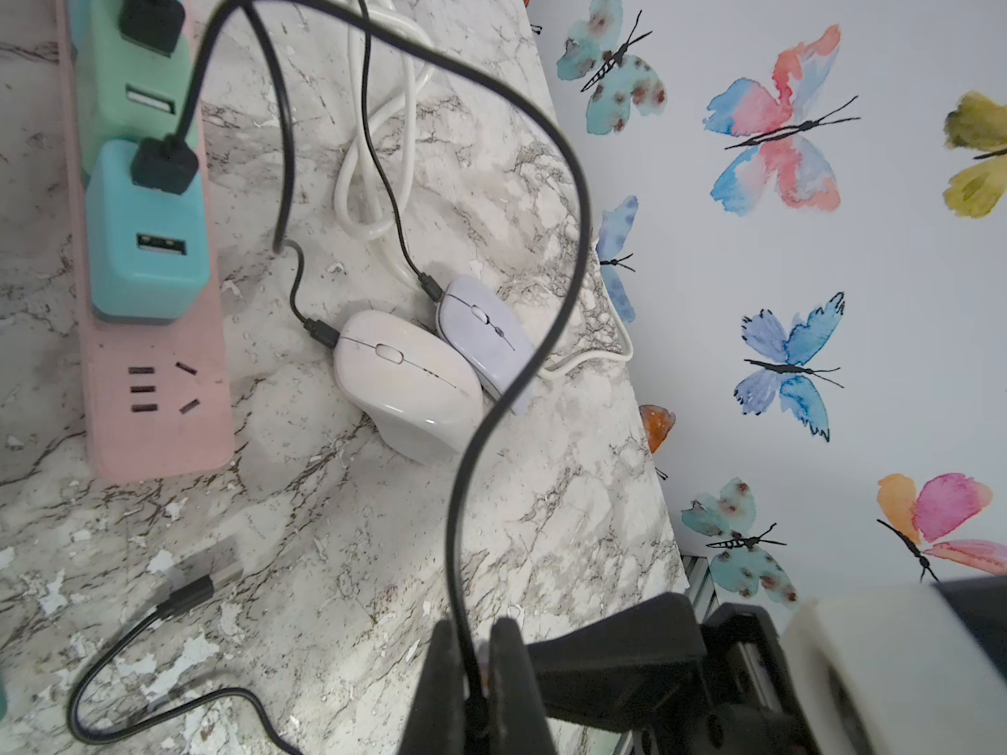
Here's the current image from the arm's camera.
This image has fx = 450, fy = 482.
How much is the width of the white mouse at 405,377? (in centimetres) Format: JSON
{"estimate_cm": 6.1}
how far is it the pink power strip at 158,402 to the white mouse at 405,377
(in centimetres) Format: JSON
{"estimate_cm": 11.9}
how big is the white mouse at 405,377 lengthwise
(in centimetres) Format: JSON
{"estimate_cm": 9.6}
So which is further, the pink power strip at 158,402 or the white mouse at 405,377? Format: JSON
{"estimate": "white mouse"}
